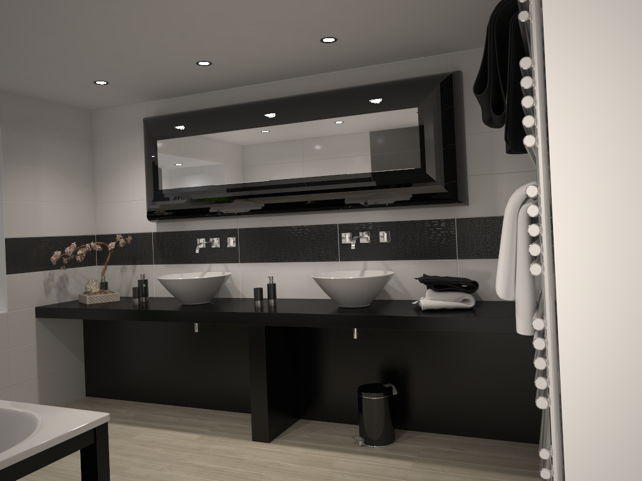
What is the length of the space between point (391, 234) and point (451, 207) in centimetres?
46

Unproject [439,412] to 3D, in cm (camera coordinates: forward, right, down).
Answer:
(363, 77, 124)

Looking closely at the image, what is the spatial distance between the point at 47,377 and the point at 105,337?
0.53 m

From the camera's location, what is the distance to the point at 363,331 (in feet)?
12.6

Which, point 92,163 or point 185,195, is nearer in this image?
point 185,195

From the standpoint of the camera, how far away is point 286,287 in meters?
4.27

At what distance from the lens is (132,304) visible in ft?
14.1

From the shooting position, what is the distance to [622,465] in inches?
27.6

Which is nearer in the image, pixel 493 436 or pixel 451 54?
pixel 493 436

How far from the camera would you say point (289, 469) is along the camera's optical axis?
125 inches

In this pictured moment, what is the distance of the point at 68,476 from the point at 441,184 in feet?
9.32

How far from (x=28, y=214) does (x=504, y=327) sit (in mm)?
3644

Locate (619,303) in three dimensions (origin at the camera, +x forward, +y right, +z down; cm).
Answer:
(70, 38, 10)

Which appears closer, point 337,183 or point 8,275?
point 337,183

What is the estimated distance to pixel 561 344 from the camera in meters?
0.73

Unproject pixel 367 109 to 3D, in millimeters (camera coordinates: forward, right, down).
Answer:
(3735, 314, -760)

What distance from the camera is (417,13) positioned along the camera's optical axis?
3.04 meters

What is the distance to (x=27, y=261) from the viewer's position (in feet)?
14.3

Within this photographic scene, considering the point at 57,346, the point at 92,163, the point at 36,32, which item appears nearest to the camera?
the point at 36,32

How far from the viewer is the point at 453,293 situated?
11.1ft

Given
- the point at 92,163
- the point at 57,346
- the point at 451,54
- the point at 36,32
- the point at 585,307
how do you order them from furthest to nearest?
the point at 92,163
the point at 57,346
the point at 451,54
the point at 36,32
the point at 585,307

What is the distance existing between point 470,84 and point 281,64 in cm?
130

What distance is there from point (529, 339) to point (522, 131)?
97.5 inches
